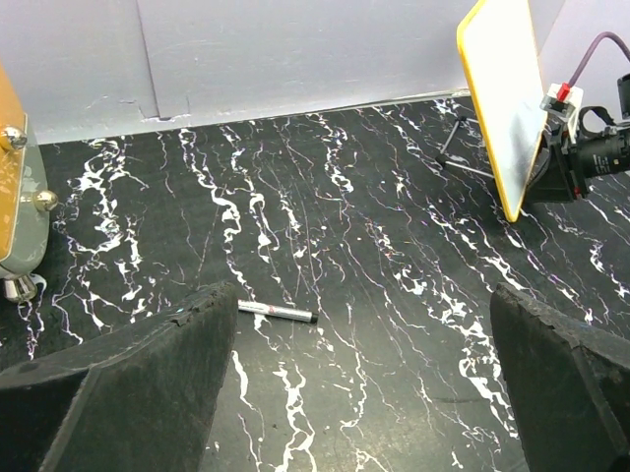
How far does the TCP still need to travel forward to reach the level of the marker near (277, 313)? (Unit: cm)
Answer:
Roughly 15.1 centimetres.
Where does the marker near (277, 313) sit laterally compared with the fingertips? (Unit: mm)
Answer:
97 millimetres left.
